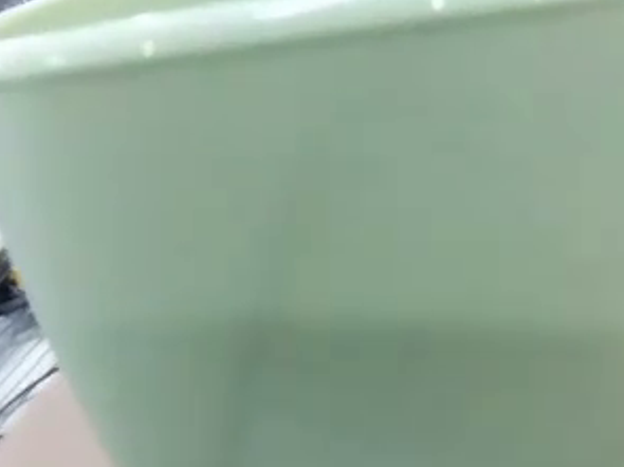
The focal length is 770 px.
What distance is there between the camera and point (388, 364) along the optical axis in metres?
0.056

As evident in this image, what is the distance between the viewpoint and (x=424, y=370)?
0.182 ft

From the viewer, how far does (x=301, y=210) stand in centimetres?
5.1

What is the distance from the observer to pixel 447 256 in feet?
0.167

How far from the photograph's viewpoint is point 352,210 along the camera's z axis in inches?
1.97

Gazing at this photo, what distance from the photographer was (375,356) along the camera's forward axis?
55mm

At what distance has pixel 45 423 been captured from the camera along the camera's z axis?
13.82 inches

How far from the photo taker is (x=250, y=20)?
1.78 inches
